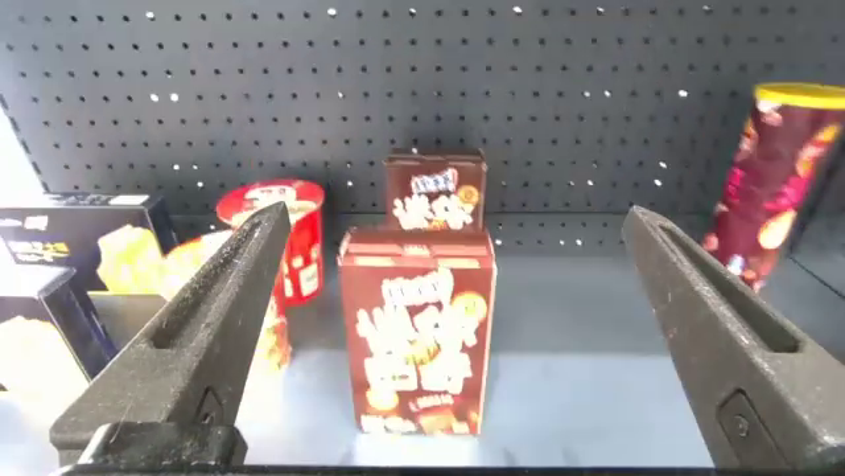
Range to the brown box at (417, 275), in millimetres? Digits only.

247

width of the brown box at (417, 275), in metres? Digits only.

0.088

